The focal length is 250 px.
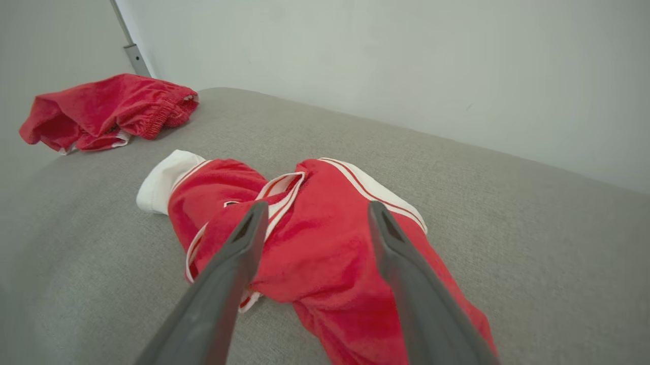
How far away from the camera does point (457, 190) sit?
27.2 centimetres

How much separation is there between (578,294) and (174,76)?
112.4 centimetres

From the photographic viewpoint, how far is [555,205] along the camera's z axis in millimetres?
256

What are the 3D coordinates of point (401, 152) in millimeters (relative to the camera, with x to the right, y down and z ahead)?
(101, -66, 329)

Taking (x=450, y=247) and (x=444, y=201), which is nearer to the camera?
(x=450, y=247)

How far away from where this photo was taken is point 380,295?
14.1cm

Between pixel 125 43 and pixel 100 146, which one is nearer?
pixel 100 146

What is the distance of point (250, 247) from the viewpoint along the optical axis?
0.09 meters

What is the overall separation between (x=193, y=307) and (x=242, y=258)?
0.072 ft

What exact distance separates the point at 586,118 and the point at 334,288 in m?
0.50

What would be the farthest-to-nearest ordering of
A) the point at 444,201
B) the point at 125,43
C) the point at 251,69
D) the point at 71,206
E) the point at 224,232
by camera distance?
the point at 125,43
the point at 251,69
the point at 71,206
the point at 444,201
the point at 224,232

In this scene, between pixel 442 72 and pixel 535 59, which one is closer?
pixel 535 59

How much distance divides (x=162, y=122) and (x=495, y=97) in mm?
552

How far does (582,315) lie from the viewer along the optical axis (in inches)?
6.96

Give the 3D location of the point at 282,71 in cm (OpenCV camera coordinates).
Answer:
(-11.0, -33.1, 62.1)

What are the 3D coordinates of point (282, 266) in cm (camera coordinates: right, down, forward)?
(-3.0, 4.4, 16.8)

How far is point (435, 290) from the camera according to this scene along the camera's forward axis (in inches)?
2.72

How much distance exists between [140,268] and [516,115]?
23.18 inches

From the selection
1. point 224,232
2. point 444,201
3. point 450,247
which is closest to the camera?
point 224,232

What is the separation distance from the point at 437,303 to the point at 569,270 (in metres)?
0.23

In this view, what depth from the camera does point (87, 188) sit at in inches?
12.46

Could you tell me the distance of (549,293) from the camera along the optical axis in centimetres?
18.9

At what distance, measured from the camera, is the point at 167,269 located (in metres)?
0.23
